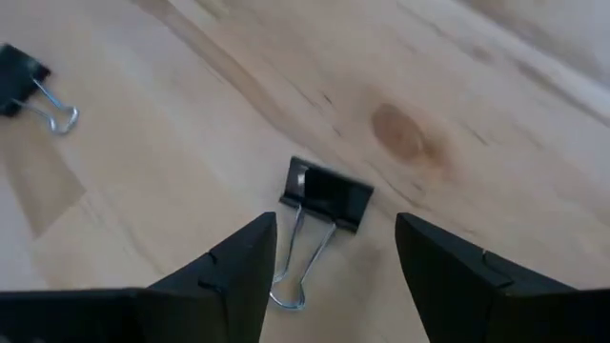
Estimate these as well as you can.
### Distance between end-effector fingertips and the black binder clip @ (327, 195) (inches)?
The black binder clip @ (327, 195) lies roughly 0.6 in from the fingertips.

